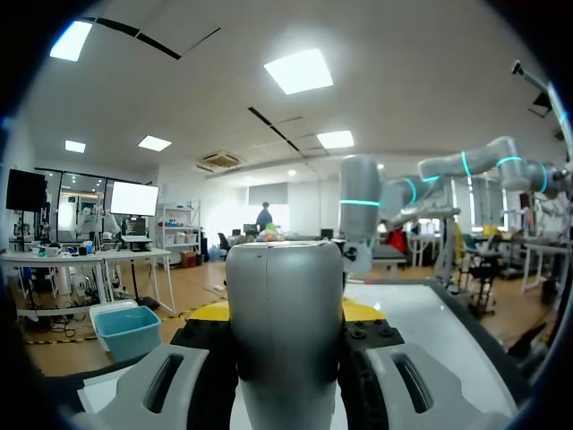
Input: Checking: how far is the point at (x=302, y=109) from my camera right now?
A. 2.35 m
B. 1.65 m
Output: A.
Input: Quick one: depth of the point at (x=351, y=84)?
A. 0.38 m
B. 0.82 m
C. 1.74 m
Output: C.
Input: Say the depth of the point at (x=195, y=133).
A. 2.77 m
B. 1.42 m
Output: A.
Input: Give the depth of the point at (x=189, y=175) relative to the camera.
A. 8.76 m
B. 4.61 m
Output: B.
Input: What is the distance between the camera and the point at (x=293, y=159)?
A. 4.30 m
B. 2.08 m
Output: A.
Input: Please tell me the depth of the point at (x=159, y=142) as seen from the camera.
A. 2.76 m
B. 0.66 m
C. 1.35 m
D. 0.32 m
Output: A.
